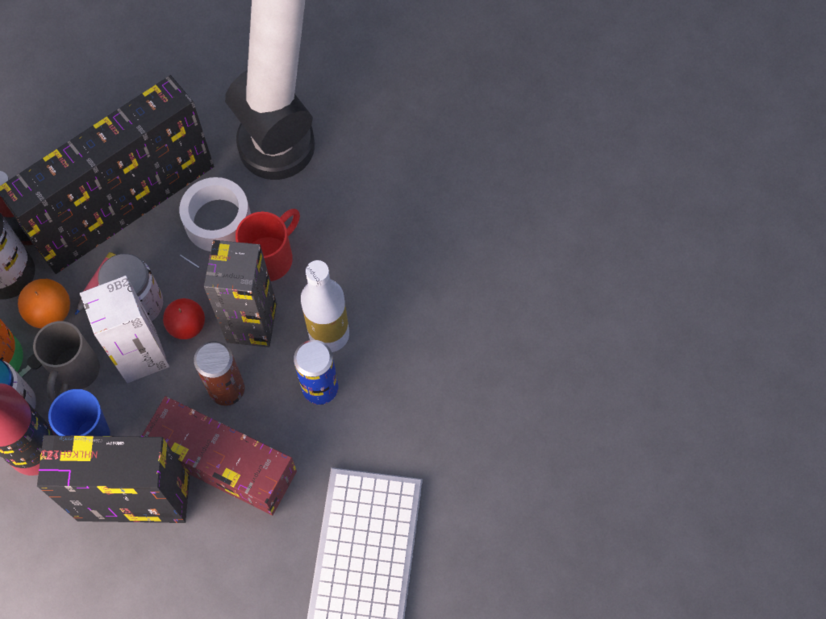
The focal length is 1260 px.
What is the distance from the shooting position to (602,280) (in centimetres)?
190.3

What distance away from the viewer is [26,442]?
1684 mm

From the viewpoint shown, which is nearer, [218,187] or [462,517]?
[462,517]

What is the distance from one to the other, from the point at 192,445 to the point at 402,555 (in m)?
0.325

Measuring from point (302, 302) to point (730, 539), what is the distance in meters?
0.679

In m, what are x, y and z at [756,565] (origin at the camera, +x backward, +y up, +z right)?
(-1.742, -0.353, 0.473)

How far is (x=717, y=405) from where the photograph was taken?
182.9 cm

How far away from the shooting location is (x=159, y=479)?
159.0 centimetres

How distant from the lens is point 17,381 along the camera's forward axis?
1.747 meters

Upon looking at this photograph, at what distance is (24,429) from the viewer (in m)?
1.657

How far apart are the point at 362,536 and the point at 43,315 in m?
0.562

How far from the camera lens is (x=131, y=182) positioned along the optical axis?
185.6cm

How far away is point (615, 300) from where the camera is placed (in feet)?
6.205

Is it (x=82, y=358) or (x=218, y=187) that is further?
(x=218, y=187)

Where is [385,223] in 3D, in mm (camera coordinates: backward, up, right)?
(-1942, 132, -43)

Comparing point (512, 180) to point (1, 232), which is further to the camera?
point (512, 180)

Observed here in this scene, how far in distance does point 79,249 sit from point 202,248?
0.601 feet
